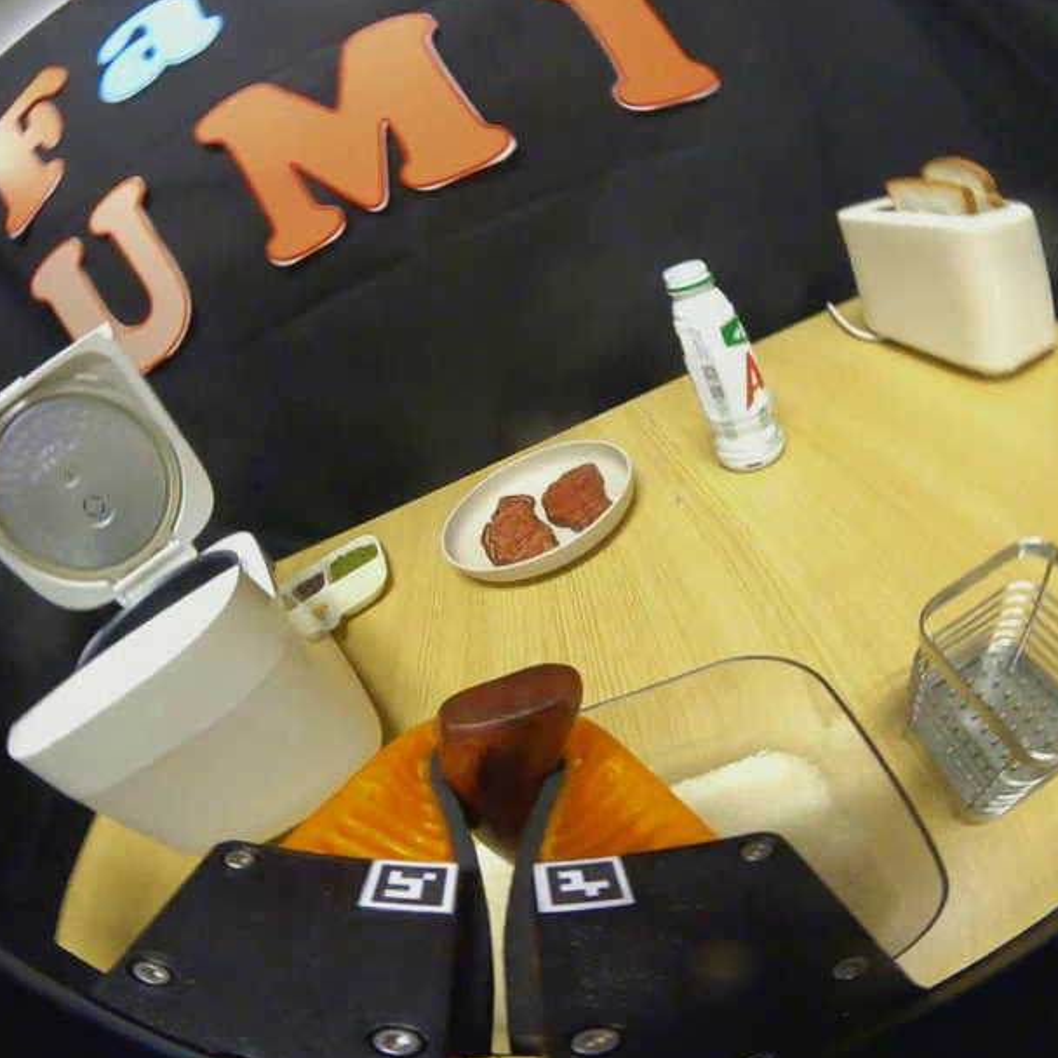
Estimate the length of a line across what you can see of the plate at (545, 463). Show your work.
Actual size ≈ 19.2 cm
Edges: (448, 559), (630, 468)
Size in pixels = sqrt((630 - 448)^2 + (559 - 468)^2) = 203 px
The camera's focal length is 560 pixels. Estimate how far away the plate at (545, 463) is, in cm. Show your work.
Distance from the camera = focal length * actual size / size in pixels = 560 * 19.2 / 203 = 53.0 cm
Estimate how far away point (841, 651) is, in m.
0.230
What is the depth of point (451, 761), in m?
0.100
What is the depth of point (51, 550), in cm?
39.9
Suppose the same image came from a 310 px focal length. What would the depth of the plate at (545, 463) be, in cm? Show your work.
Distance from the camera = focal length * actual size / size in pixels = 310 * 19.2 / 203 = 29.3 cm
